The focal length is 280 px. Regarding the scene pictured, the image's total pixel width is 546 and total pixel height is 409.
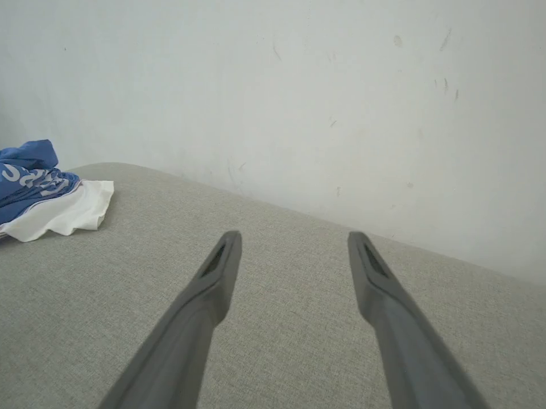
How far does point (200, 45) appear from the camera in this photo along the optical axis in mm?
554

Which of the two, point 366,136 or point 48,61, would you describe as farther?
point 48,61

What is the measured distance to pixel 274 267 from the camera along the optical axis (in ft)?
1.04

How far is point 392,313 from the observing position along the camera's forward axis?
0.07m

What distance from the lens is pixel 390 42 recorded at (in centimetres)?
38.7

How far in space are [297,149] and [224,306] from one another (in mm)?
481

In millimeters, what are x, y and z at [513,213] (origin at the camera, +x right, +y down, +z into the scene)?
(370, 14, 398)

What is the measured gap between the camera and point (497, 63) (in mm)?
334

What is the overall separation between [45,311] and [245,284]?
180 millimetres

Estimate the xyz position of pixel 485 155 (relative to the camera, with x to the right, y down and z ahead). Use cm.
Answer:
(31.3, -7.2, 38.6)

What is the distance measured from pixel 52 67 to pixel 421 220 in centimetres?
104.3

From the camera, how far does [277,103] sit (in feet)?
1.72

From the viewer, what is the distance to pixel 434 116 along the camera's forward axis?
0.40 m

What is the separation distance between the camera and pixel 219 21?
1.676 ft

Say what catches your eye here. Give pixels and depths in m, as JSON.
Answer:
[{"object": "garment", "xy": [19, 195], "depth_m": 0.392}]

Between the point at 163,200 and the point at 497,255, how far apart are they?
55.7cm

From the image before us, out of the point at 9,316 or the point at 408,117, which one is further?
the point at 408,117

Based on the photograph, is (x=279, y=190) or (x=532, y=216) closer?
(x=532, y=216)
